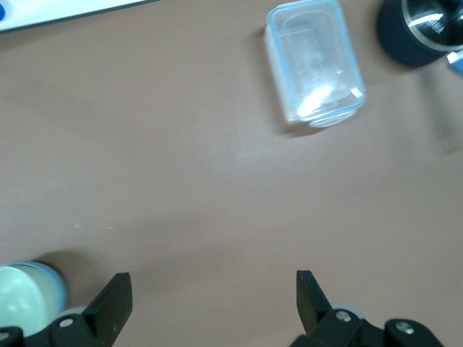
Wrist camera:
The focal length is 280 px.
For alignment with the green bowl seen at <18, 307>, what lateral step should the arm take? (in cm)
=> 31.3 cm left.
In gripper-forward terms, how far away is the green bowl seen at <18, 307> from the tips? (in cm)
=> 24.3 cm.
